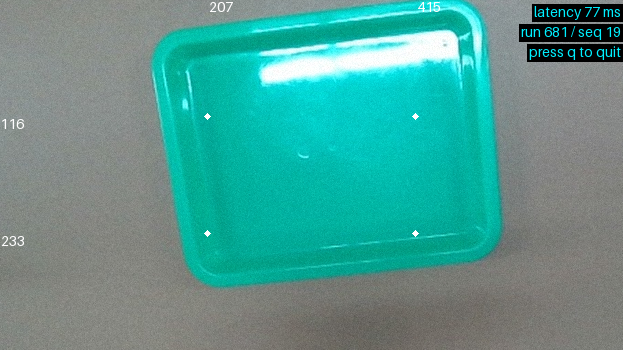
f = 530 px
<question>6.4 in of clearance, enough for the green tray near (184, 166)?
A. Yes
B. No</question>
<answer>B</answer>
